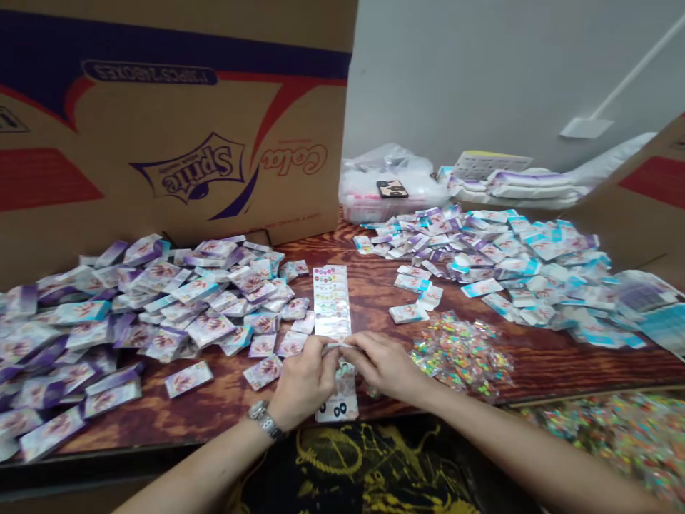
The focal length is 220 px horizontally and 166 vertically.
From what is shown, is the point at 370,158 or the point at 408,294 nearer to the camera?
the point at 408,294

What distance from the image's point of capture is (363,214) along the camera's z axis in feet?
2.408

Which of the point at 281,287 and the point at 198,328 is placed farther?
the point at 281,287

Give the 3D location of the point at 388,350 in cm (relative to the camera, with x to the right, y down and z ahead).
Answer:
(5.8, 15.6, 28.0)

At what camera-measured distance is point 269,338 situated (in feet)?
1.360

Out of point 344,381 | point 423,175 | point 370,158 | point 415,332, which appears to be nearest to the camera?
point 344,381

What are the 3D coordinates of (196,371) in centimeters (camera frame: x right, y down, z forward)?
(-24.1, 25.1, 36.4)

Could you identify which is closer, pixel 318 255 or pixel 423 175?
pixel 318 255

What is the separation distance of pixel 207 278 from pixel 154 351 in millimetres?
168

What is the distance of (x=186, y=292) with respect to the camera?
36.7 cm

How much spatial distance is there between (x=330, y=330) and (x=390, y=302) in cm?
16.7

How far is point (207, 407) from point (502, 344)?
554mm

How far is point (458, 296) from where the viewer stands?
54.9 cm

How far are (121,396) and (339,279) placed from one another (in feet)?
1.442

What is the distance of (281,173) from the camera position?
18.40 inches

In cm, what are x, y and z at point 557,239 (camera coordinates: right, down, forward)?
(53.1, -5.8, 55.5)

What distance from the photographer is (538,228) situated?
60.9 cm

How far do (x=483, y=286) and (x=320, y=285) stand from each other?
409mm

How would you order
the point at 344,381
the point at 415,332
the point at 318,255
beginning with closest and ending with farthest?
the point at 344,381 → the point at 415,332 → the point at 318,255

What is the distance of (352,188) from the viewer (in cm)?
69.6

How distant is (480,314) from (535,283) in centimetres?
16.3

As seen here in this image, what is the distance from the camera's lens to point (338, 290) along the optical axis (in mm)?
507

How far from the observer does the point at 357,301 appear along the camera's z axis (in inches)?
20.23
